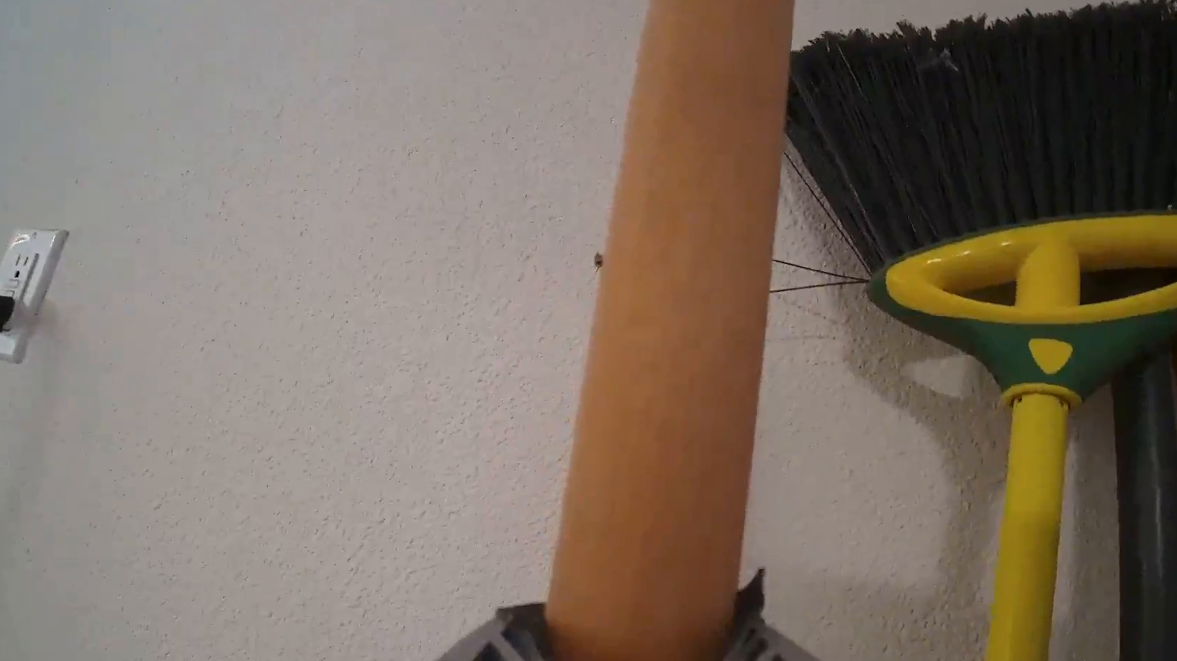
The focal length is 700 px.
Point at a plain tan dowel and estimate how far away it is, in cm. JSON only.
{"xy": [651, 529], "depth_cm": 9.9}
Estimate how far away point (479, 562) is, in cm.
40.3
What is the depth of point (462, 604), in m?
0.399
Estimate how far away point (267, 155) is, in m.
0.489
